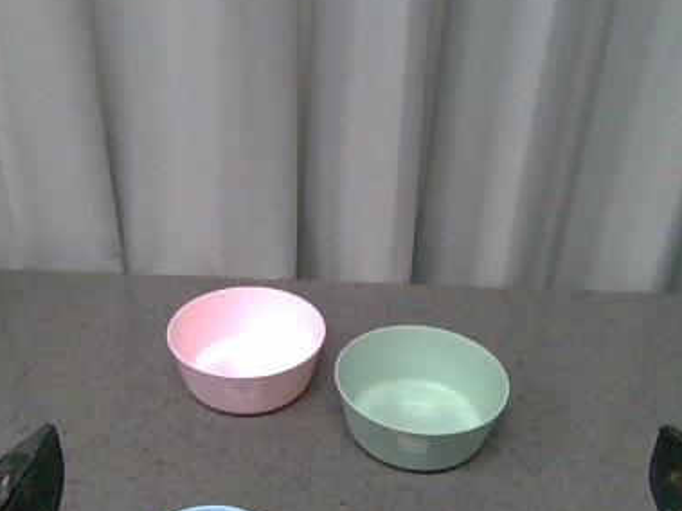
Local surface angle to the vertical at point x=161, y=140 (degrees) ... 3 degrees
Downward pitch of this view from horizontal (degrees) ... 28 degrees
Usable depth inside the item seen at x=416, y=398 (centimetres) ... 5 centimeters
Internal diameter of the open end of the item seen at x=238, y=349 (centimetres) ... 11 centimeters
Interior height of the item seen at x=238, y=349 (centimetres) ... 4 centimeters
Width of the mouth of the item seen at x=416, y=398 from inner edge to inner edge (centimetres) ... 11 centimeters
